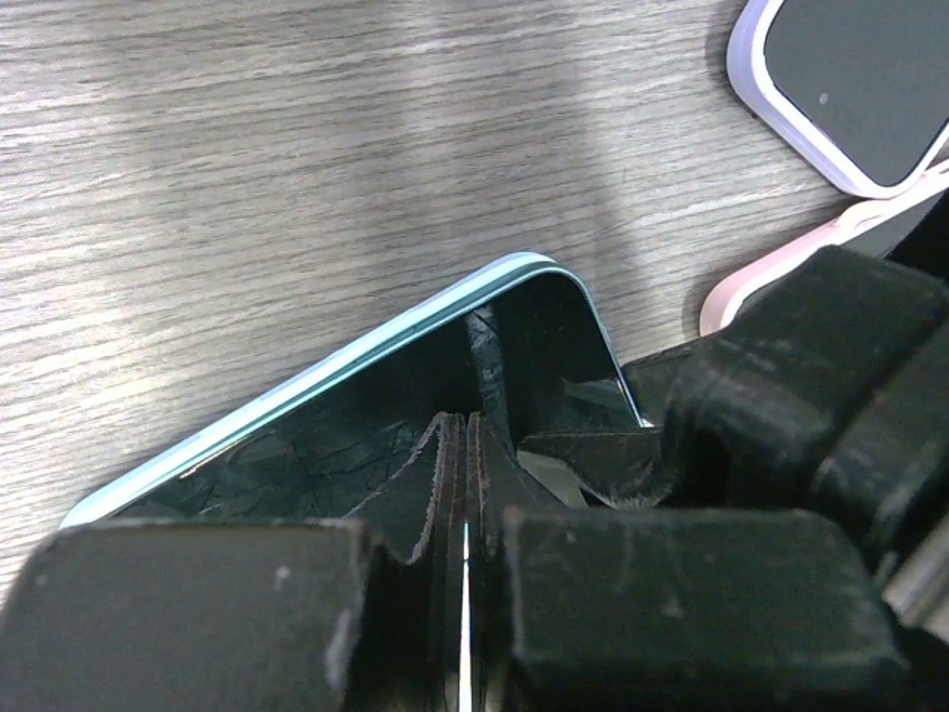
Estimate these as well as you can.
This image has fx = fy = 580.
The pink-cased phone is to the right of the end effector, true? Format: JSON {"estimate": true}
After going 0.7 in forward, am I still short of the pink-cased phone? Format: JSON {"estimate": true}
